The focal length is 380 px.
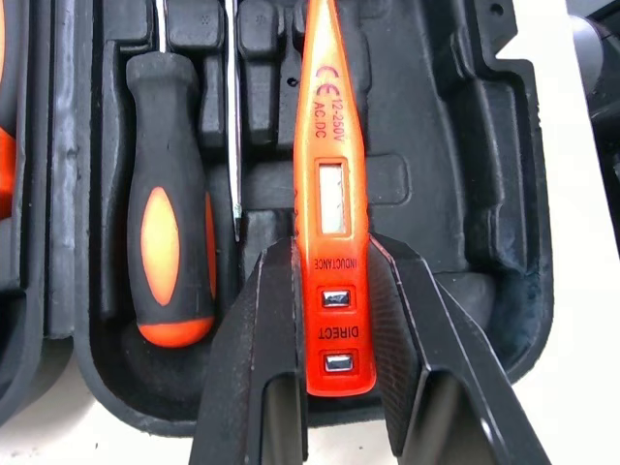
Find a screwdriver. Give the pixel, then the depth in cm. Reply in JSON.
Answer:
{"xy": [170, 252], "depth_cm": 10.5}

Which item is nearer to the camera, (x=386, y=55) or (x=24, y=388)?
(x=24, y=388)

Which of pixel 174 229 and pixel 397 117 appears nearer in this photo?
pixel 174 229

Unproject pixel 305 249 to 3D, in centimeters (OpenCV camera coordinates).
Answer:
(-0.1, 0.4, 9.1)

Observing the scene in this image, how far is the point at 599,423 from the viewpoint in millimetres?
126

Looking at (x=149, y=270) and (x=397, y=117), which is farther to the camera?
(x=397, y=117)

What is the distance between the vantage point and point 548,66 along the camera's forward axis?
0.137m

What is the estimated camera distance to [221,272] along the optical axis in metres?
0.118

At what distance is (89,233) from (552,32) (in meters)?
0.171

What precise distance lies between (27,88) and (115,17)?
0.033 metres

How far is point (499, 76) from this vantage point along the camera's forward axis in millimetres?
118

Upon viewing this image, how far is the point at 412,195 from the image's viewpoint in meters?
0.128

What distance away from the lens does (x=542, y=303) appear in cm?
10.6

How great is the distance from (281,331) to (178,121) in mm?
79

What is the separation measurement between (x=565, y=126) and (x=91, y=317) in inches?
6.55

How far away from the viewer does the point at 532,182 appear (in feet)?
0.366

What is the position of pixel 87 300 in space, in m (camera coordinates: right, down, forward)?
(-0.059, 0.018, 0.100)

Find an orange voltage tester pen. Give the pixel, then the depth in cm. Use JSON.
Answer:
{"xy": [328, 173], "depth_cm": 9.3}

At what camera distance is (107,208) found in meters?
0.107
